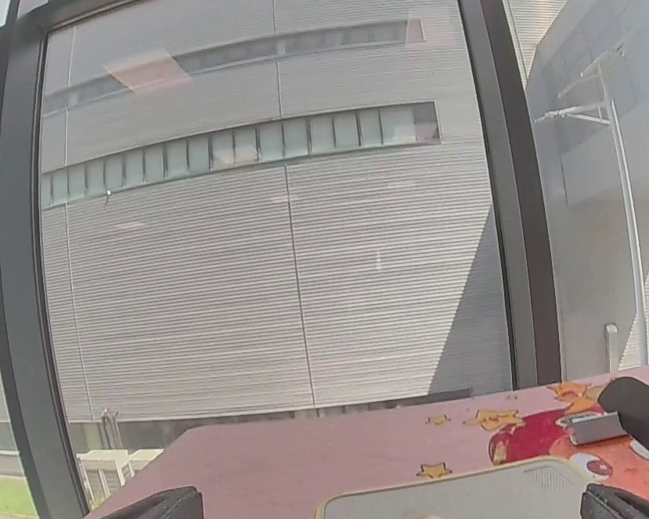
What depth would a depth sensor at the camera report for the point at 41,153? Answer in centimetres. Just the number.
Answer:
122.4
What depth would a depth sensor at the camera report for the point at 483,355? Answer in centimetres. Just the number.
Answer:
101.4
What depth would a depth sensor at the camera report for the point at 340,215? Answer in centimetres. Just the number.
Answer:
107.7
